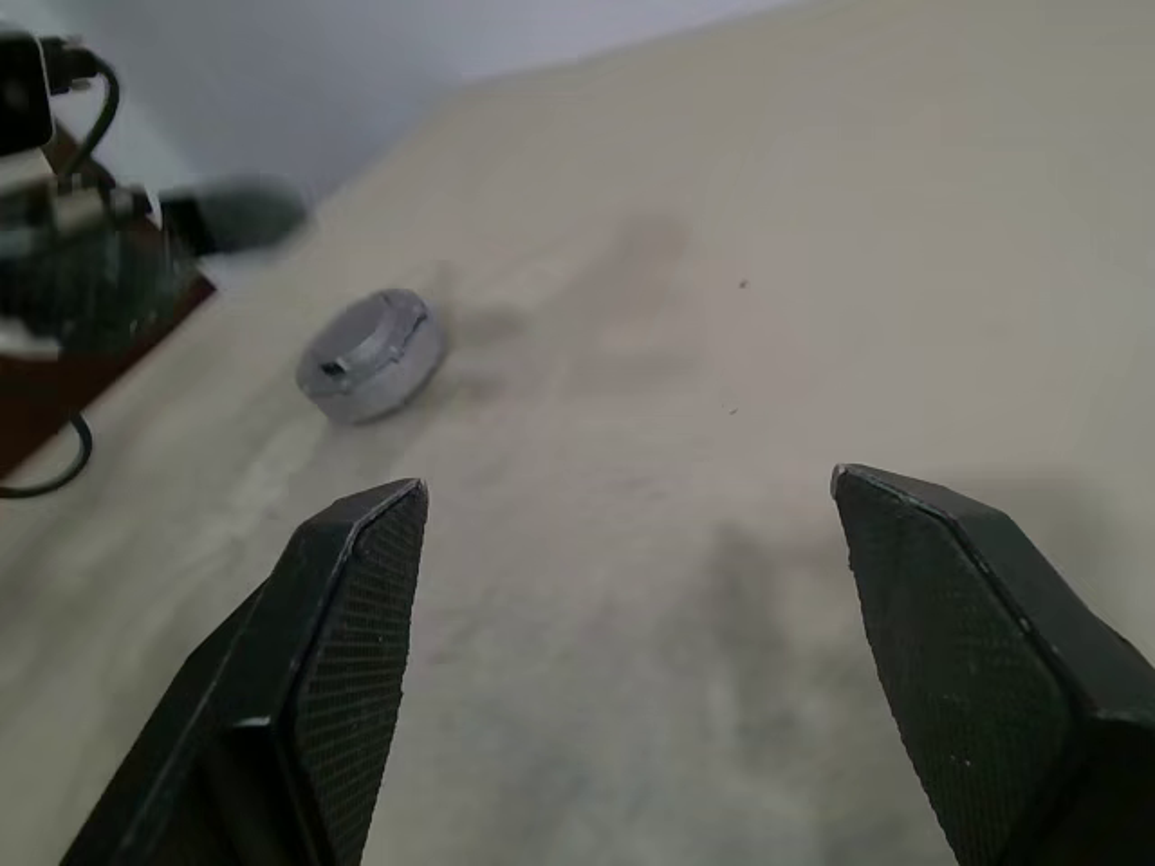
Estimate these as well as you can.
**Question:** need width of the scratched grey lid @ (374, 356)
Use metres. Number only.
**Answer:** 0.084

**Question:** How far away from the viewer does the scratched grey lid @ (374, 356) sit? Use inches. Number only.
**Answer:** 15.4

